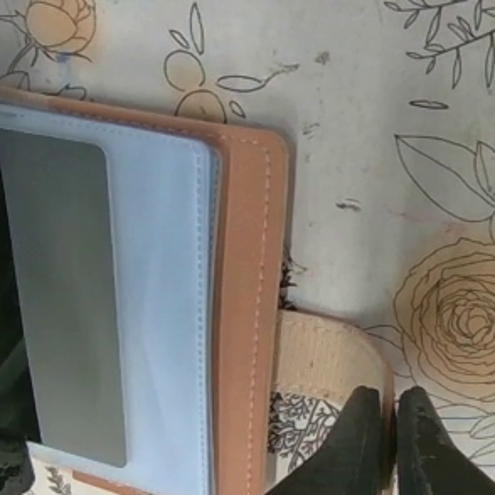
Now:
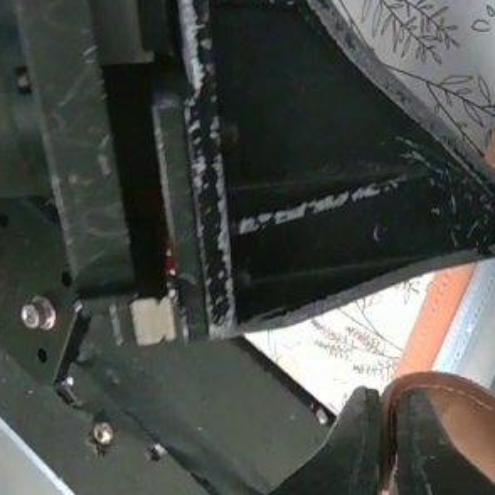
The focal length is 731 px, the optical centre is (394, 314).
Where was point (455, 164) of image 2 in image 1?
moved
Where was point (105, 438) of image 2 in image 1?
out of view
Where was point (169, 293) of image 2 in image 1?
out of view
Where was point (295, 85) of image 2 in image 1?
out of view
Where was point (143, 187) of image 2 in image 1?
out of view
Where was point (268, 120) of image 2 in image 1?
out of view
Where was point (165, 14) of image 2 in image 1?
out of view
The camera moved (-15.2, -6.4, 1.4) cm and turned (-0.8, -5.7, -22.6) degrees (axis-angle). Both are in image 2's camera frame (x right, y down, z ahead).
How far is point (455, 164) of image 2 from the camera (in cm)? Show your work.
Match in image 1: it moved, so can't triangulate
Estimated depth ≈ 15.8 cm
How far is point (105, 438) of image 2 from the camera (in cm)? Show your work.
Match in image 1: out of view, so can't triangulate
Estimated depth ≈ 29.6 cm
